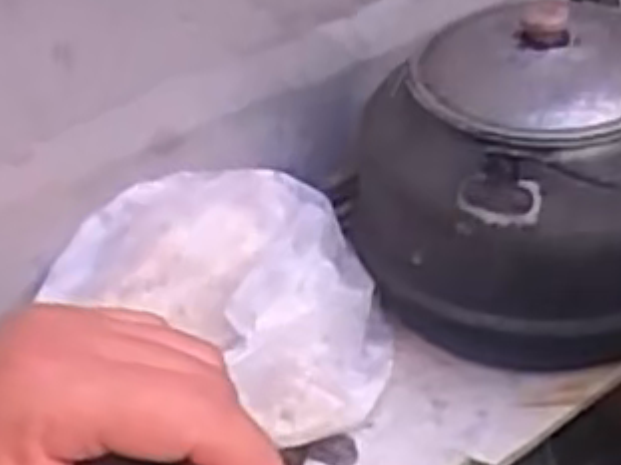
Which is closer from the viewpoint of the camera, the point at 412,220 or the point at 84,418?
the point at 84,418

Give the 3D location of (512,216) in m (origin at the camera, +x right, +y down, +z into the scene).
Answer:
(0.125, -0.010, 0.761)

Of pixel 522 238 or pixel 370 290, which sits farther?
pixel 370 290

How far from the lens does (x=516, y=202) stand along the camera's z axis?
29.89 inches

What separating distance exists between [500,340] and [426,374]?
0.070 metres

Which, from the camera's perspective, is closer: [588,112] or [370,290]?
[588,112]

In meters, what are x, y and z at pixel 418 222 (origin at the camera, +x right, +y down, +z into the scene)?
(0.073, -0.007, 0.841)

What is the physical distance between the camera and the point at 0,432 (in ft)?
1.012

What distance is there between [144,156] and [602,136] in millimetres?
334

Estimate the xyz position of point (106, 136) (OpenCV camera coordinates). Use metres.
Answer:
(-0.144, -0.068, 0.890)

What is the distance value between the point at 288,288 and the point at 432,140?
5.46 inches

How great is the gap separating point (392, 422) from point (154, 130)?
0.899ft

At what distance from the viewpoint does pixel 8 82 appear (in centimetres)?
84.0

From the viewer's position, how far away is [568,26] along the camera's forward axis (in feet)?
2.711

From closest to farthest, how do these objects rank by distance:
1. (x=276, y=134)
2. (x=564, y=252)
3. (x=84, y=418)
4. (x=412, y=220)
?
(x=84, y=418) → (x=564, y=252) → (x=412, y=220) → (x=276, y=134)

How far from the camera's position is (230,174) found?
3.004 ft

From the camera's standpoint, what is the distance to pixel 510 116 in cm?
78.5

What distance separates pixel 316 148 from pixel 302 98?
0.042 meters

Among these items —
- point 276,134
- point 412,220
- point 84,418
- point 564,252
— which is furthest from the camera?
point 276,134

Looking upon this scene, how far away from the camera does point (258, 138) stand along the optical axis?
3.110ft

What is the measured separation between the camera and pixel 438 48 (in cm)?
84.4

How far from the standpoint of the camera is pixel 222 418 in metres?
0.325
